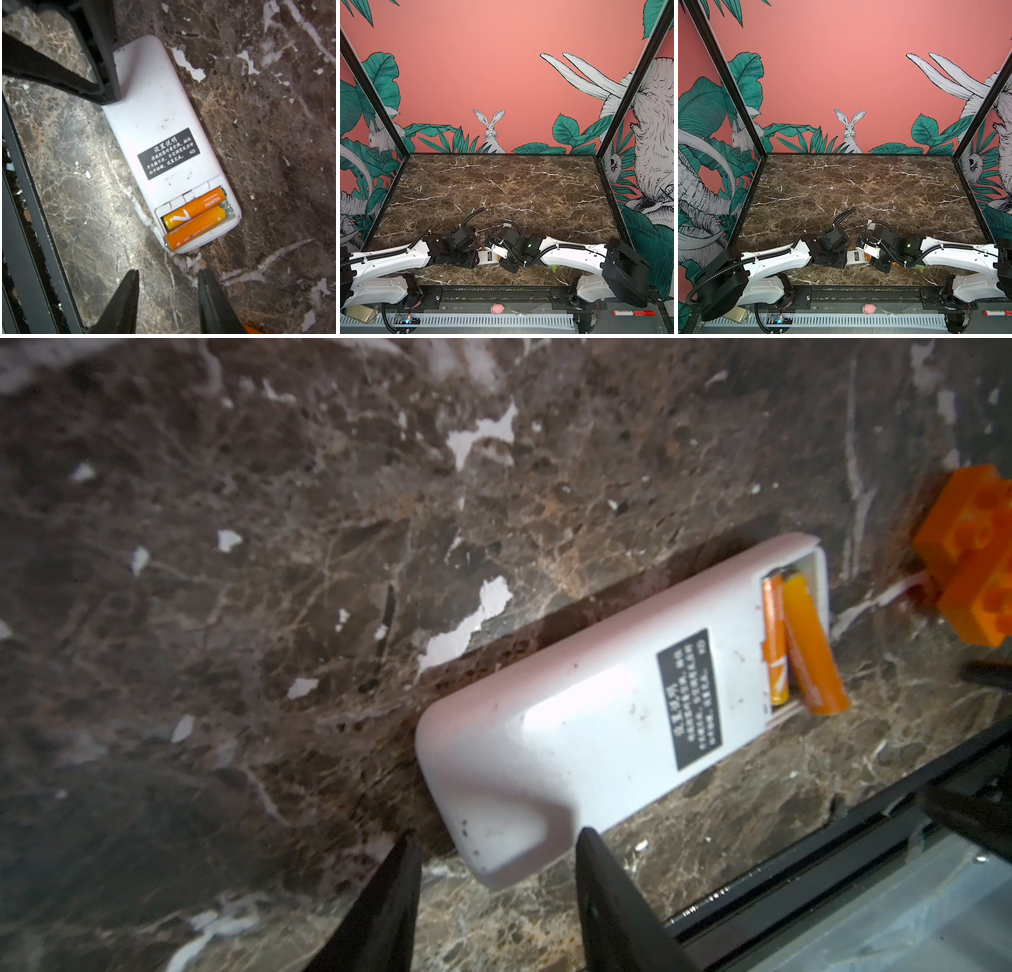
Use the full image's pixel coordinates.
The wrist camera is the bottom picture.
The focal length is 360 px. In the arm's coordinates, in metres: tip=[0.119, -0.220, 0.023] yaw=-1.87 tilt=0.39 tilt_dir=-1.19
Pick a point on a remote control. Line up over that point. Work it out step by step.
Remote control: at (575, 733)
Where the gripper would land: (492, 849)
Error right in the image ≈ 0.021 m
Error up in the image ≈ 0.030 m
Image right, in the arm's axes = (cos(yaw), sin(yaw)) = (cos(-1.87), sin(-1.87)) = (-0.295, -0.956)
Image up, in the arm's axes = (-sin(yaw), cos(yaw)) = (0.956, -0.295)
Move = error right × image right + error up × image up = 0.021 × (-0.295, -0.956) + 0.030 × (0.956, -0.295) = (0.022, -0.029) m
Target = tip + move = (0.119, -0.220) + (0.022, -0.029) = (0.141, -0.249) m
Length of the move = √(0.022² + (-0.029)²) = 0.036 m
Already lined up (within 0.02 m)? 0.036 ≥ 0.02, so no
